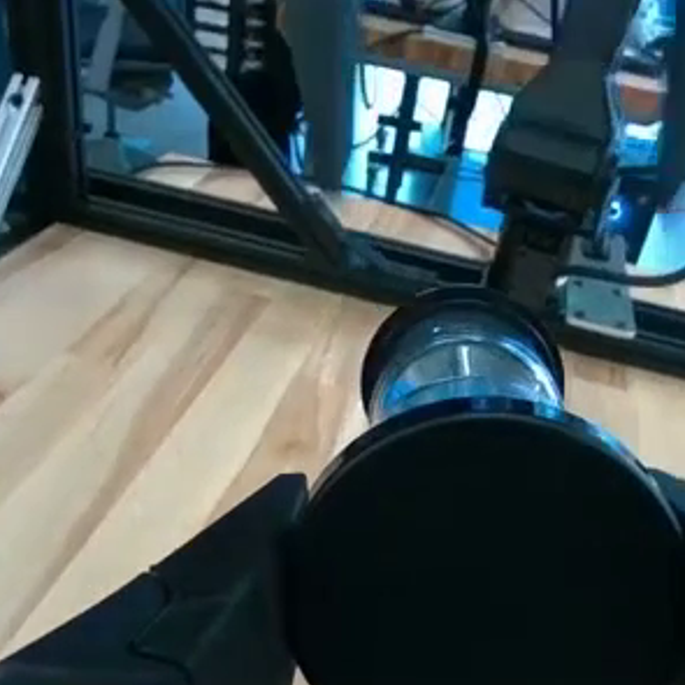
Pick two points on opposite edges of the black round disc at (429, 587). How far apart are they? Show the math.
Physical span ≈ 4.3 cm
Endpoints: (289, 587), (676, 587)
Apparent span = 676 - 289 = 387 px
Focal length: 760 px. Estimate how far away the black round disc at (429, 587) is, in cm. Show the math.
Depth = focal length * physical span / apparent span = 760 * 4.3 / 387 = 8.4 cm
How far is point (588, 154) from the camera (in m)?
0.47
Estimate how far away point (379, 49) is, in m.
1.44
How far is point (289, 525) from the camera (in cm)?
8.7
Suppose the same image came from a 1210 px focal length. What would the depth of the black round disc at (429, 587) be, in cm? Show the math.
Depth = focal length * physical span / apparent span = 1210 * 4.3 / 387 = 13.4 cm
